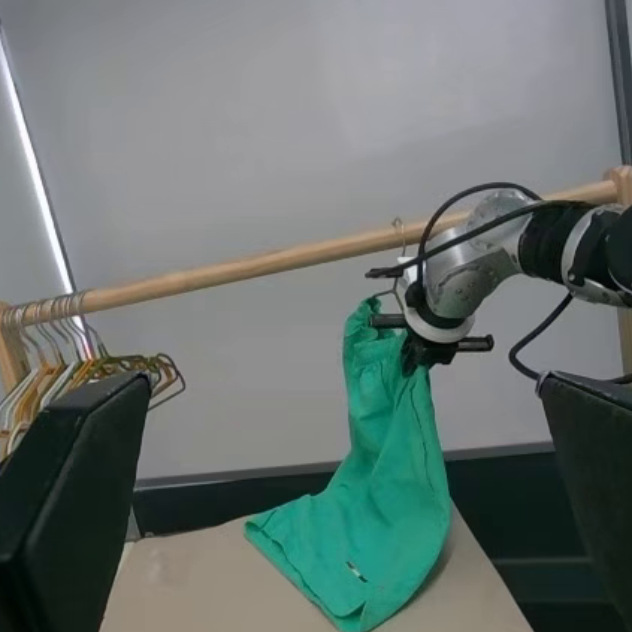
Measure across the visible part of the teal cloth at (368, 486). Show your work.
Real size ≈ 25.0 cm
Edge pixels: (312, 600), (426, 369)
Apparent size = √((426 - 312)² + (600 - 369)²) = 258 px
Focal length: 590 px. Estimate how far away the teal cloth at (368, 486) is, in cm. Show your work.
Distance = focal length × real size / apparent size = 590 × 25.0 / 258 = 57.2 cm
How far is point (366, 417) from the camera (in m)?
0.660
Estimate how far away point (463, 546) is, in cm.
55.1
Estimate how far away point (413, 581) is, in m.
0.506
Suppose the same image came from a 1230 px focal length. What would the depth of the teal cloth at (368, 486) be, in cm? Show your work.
Distance = focal length × real size / apparent size = 1230 × 25.0 / 258 = 119.2 cm
